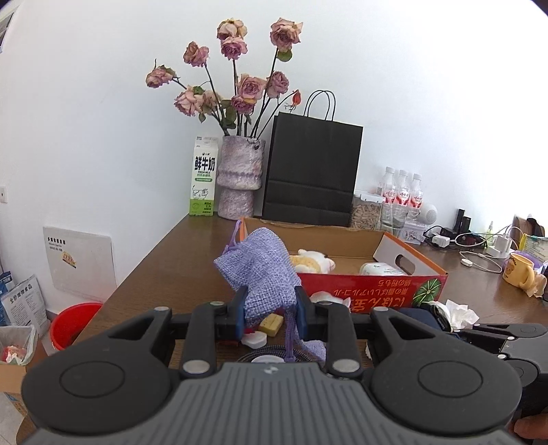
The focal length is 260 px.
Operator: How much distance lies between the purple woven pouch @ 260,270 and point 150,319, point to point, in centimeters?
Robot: Roughly 7.7cm.
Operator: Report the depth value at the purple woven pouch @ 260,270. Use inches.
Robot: 6.0in from the camera.
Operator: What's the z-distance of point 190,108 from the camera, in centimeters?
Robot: Somewhere near 54.4cm.
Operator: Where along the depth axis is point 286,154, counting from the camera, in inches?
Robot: Approximately 27.6in.
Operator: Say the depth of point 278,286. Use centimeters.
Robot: Approximately 14.0cm.
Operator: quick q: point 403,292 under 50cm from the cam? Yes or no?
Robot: Yes.
